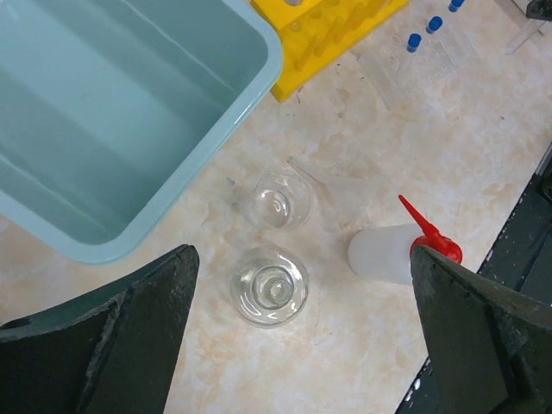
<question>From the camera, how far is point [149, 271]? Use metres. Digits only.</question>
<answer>0.114</answer>
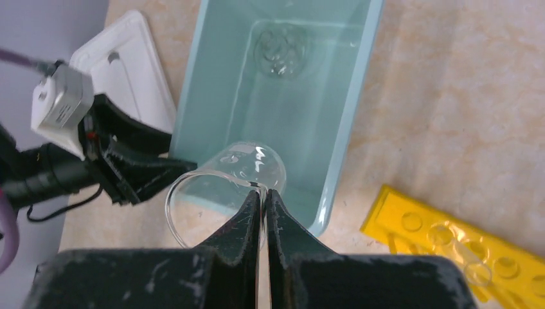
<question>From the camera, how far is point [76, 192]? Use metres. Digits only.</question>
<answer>0.296</answer>
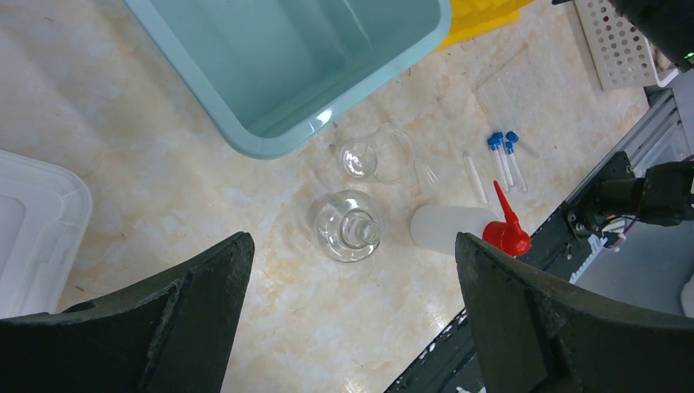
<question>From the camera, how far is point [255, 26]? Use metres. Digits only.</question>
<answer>0.363</answer>
